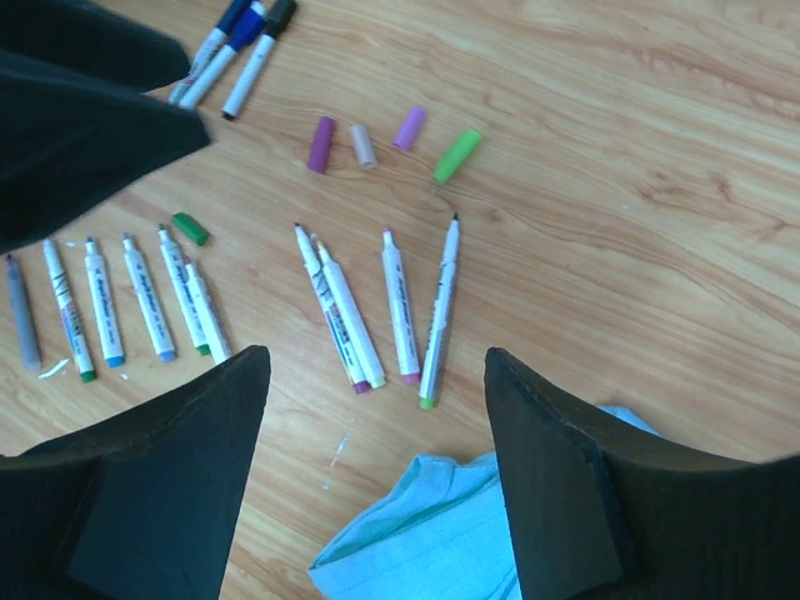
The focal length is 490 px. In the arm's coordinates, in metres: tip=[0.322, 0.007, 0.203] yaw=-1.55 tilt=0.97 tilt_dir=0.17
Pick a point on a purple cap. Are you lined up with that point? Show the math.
Purple cap: at (409, 130)
Going straight down, the gripper lands at: (443, 350)
Gap right in the picture ≈ -0.023 m
Gap up in the picture ≈ 0.154 m
Picture right, in the arm's axes = (cos(yaw), sin(yaw)) = (cos(-1.55), sin(-1.55)) = (0.021, -1.000)
Picture up, in the arm's axes = (-sin(yaw), cos(yaw)) = (1.000, 0.021)
Move = gap right × picture right + gap up × picture up = -0.023 × (0.021, -1.000) + 0.154 × (1.000, 0.021) = (0.154, 0.026) m
Goal = tip + move = (0.322, 0.007) + (0.154, 0.026) = (0.476, 0.033) m
Distance to move = √(0.154² + 0.026²) = 0.156 m
Lined up (within 0.02 m)? 0.156 ≥ 0.02, so no
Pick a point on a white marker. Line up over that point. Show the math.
White marker: at (95, 265)
Going straight down, the gripper lands at: (443, 350)
Gap right in the picture ≈ -0.286 m
Gap up in the picture ≈ 0.066 m
Picture right, in the arm's axes = (cos(yaw), sin(yaw)) = (cos(-1.55), sin(-1.55)) = (0.021, -1.000)
Picture up, in the arm's axes = (-sin(yaw), cos(yaw)) = (1.000, 0.021)
Move = gap right × picture right + gap up × picture up = -0.286 × (0.021, -1.000) + 0.066 × (1.000, 0.021) = (0.060, 0.287) m
Goal = tip + move = (0.322, 0.007) + (0.060, 0.287) = (0.382, 0.294) m
Distance to move = √(0.060² + 0.287²) = 0.293 m
Lined up to begin with (within 0.02 m)? 0.293 ≥ 0.02, so no
